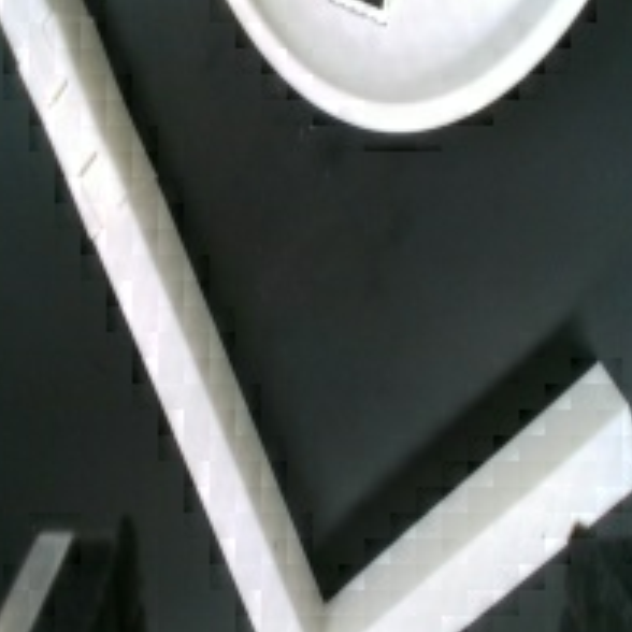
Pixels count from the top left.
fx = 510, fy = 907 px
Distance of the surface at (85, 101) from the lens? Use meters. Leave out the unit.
0.215
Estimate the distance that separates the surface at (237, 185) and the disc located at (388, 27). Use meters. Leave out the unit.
0.080
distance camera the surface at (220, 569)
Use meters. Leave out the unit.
0.276
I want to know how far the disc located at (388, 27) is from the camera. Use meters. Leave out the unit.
0.217
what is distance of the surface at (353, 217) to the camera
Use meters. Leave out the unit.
0.236
